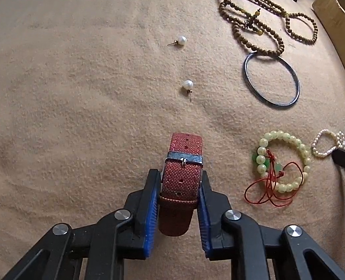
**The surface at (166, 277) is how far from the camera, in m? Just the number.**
0.129

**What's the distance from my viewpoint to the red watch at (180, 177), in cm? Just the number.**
10.1

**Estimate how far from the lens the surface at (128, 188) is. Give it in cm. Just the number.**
14.4

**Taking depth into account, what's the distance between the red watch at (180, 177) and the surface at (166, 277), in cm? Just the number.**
9.0

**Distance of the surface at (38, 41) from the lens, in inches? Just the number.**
6.5

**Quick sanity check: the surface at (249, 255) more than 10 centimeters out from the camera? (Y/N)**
N

